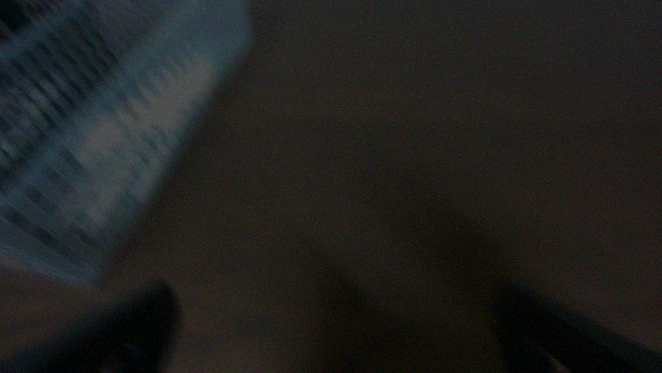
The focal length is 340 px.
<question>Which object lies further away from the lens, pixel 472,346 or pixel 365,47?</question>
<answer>pixel 365,47</answer>
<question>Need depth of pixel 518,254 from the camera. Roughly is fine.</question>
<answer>219 millimeters</answer>
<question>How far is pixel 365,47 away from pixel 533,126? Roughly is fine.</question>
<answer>195 millimeters</answer>
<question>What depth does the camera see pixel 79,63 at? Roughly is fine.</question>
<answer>308 millimeters</answer>
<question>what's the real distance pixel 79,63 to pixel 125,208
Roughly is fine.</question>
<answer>167 millimeters</answer>
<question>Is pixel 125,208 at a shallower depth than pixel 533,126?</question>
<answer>yes</answer>
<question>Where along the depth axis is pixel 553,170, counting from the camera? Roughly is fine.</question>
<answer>259 millimeters</answer>
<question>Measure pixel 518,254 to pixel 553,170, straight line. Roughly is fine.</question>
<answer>86 millimeters</answer>
